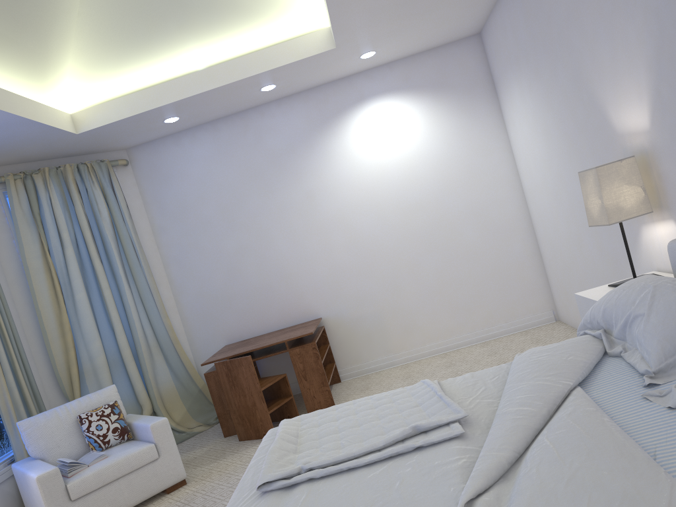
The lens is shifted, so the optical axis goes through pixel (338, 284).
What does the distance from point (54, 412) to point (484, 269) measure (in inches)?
136

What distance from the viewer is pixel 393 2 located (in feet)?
11.8

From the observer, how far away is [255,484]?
1.91 meters

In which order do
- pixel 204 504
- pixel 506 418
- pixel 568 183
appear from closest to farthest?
pixel 506 418
pixel 204 504
pixel 568 183

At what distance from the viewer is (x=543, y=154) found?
13.6 ft

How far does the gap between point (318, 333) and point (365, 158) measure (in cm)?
154

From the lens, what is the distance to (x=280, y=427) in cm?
230

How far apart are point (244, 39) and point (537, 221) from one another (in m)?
2.69

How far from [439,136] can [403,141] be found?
31cm

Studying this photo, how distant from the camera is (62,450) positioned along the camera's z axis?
364 centimetres

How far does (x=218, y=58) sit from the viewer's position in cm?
428

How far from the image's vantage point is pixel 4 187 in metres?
4.49

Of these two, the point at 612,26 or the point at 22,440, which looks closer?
the point at 612,26

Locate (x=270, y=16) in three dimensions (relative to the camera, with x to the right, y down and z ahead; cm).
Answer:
(-47, -187, 407)

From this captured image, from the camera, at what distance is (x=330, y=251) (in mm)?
5085

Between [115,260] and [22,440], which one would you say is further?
[115,260]

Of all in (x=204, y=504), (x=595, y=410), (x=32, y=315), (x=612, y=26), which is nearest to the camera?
(x=595, y=410)

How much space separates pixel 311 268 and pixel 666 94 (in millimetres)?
3216

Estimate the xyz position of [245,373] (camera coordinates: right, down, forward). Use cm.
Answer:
(-66, 63, 414)

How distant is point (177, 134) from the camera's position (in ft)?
16.7

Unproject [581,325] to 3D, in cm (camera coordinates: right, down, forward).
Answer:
(104, 18, 251)

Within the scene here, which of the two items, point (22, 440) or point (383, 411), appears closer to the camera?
point (383, 411)

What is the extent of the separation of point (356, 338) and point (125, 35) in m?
2.94
